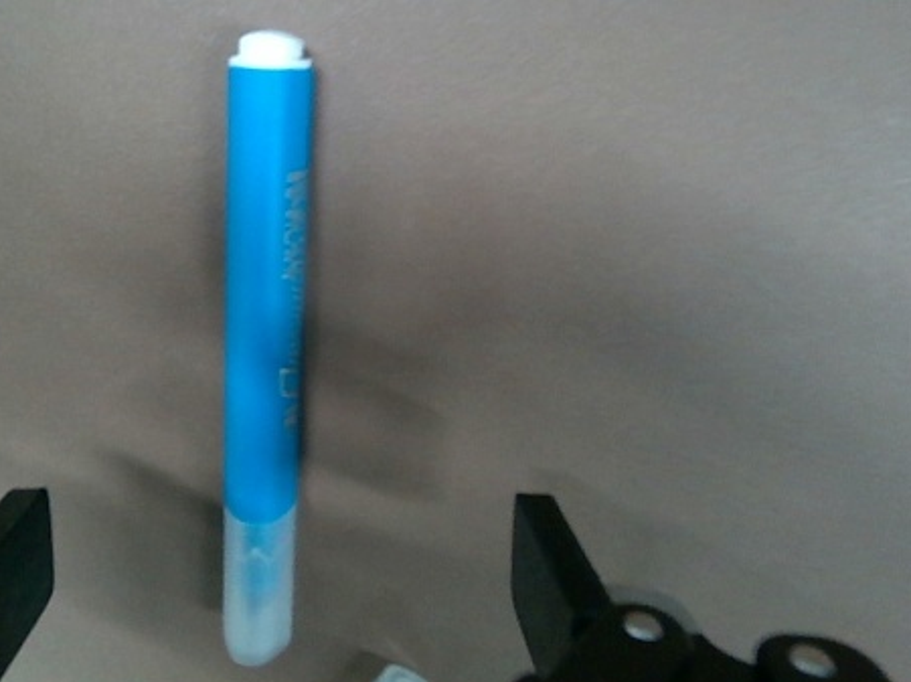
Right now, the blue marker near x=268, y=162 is 7.4 centimeters from the gripper tips.
